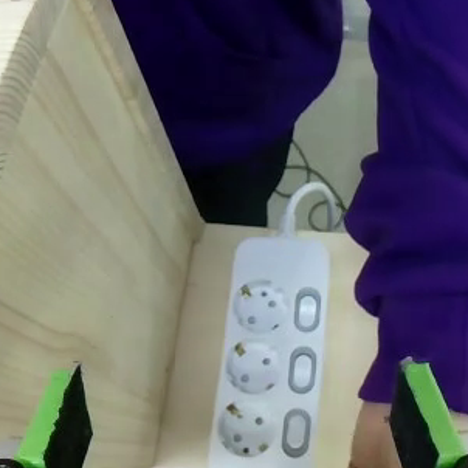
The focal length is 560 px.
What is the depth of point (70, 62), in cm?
20.5
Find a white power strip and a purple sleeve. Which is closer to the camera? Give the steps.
White power strip: pixel (264, 430), depth: about 34.8 cm
Purple sleeve: pixel (439, 227), depth: about 26.8 cm
Comparison: 26.8 < 34.8
Closer: purple sleeve
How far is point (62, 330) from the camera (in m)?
0.226
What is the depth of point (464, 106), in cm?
27.1
